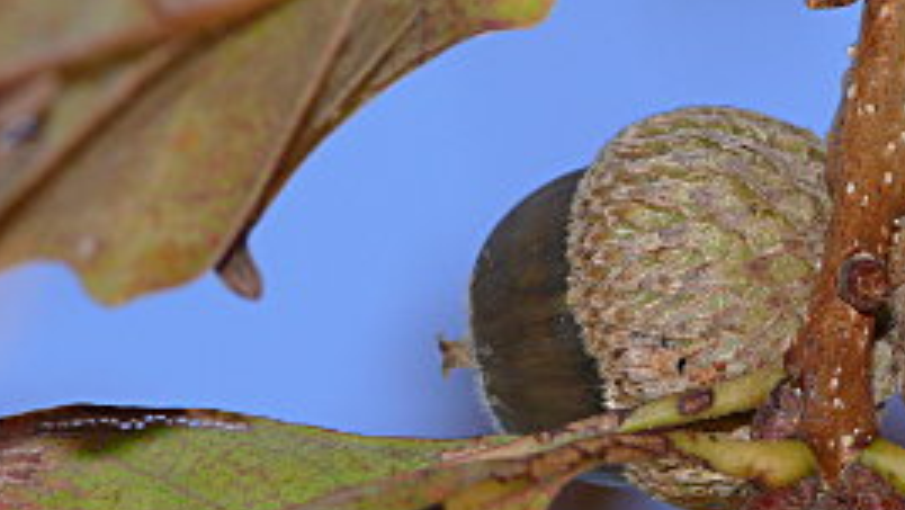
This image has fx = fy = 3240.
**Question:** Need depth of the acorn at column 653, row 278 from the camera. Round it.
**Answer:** 14 cm

